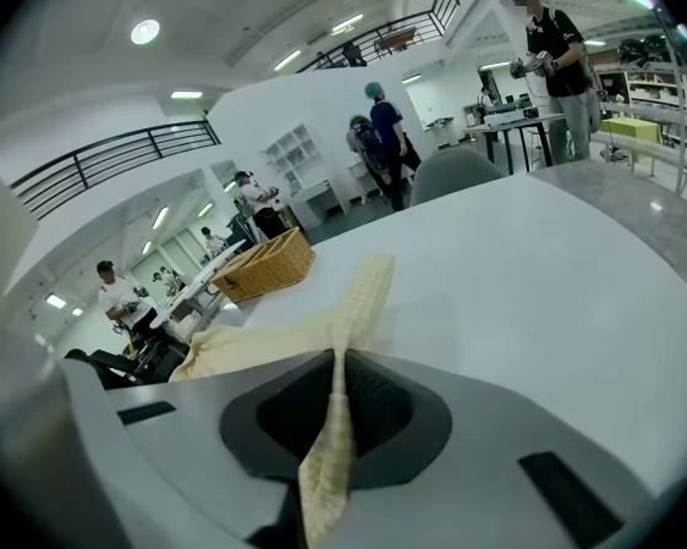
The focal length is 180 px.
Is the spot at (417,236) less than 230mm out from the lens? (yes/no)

no

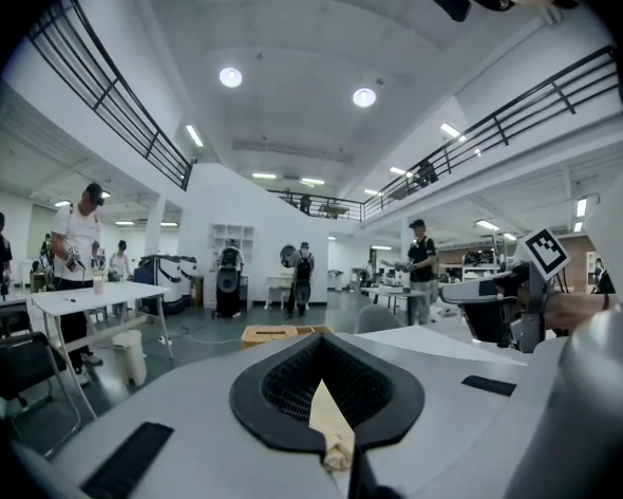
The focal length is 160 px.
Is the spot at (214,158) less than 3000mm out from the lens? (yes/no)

no

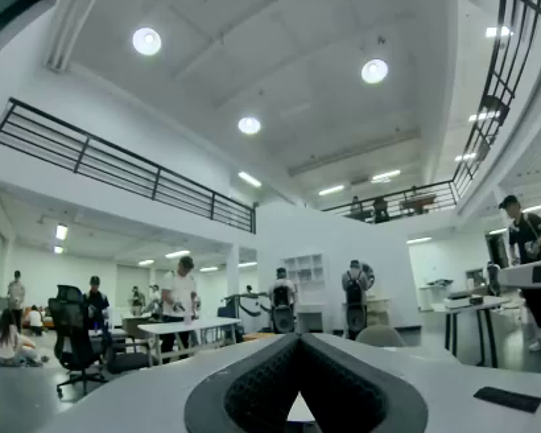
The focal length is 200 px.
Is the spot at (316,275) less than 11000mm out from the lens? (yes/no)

yes

